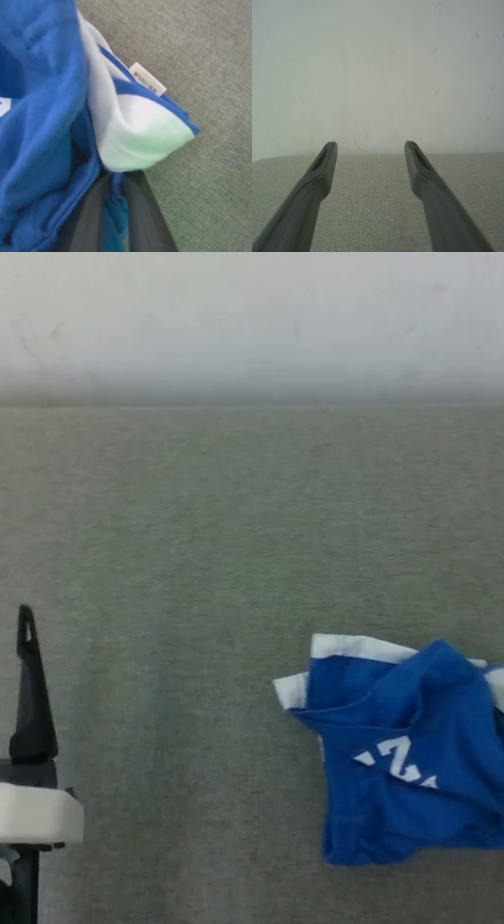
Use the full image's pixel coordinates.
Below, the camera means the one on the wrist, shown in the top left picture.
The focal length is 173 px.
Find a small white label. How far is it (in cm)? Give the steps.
Position in the image: (147, 78)
Endpoints: (131, 65), (163, 94)
Size in the image = √((163 − 131)² + (94 − 65)²) = 43 px
Actual size ≈ 3.3 cm
Depth = focal length × actual size ÷ size in the image = 173 × 3.3 ÷ 43 = 13.3 cm
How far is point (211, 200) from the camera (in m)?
0.11
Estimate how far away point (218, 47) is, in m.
0.13
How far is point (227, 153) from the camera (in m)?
0.12
